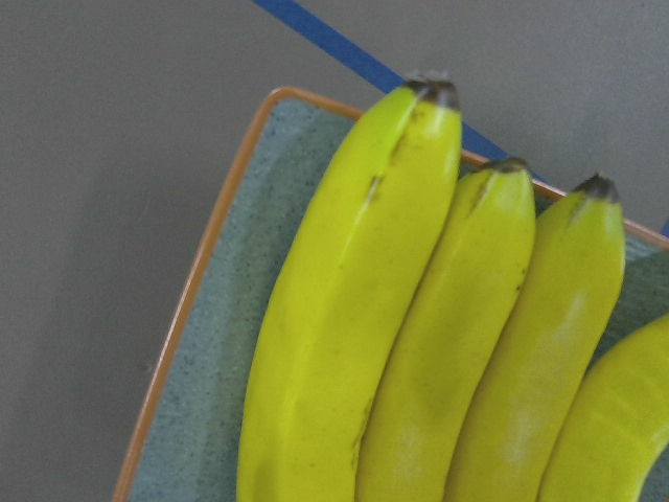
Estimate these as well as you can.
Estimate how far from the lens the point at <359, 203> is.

about 13.3 centimetres

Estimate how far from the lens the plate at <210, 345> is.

about 15.6 centimetres

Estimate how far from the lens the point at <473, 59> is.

about 22.2 centimetres

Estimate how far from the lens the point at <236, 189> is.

about 14.8 centimetres

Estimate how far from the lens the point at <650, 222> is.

about 25.0 centimetres

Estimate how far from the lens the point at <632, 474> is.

about 17.1 centimetres

